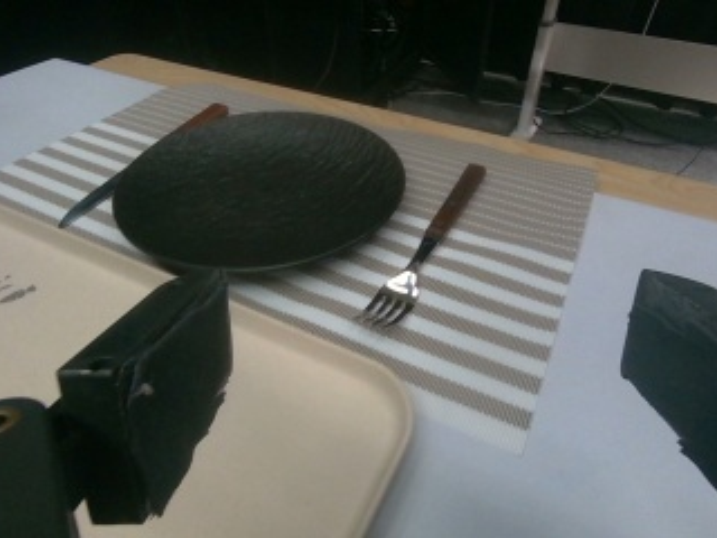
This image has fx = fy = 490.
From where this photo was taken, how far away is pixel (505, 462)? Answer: Roughly 22.2 centimetres.
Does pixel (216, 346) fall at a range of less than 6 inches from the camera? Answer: Yes
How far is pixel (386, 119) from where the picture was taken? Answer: I'd estimate 52.7 centimetres.
